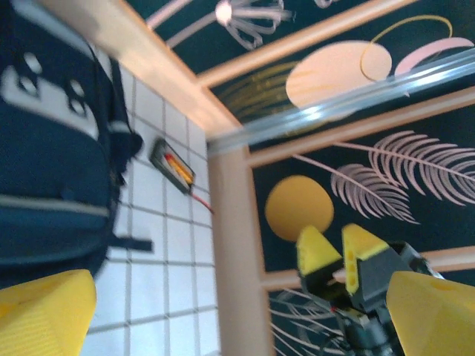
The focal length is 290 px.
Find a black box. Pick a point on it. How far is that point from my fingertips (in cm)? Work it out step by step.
Where the fingertips would meet: pixel (240, 286), depth ~ 9.4 cm
Black box: pixel (173, 162), depth ~ 67.4 cm
Ahead = object depth - fingertip depth = 67.4 - 9.4 = 58.0 cm
Right of the fingertips ~ -14.5 cm
Down from the fingertips ~ -7.5 cm
Total distance = sqrt(ahead**2 + right**2 + down**2) = sqrt(58.0**2 + (-14.5)**2 + (-7.5)**2) = 60.3 cm
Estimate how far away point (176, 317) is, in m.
0.587
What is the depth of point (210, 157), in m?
0.952
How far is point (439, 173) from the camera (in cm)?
65.8
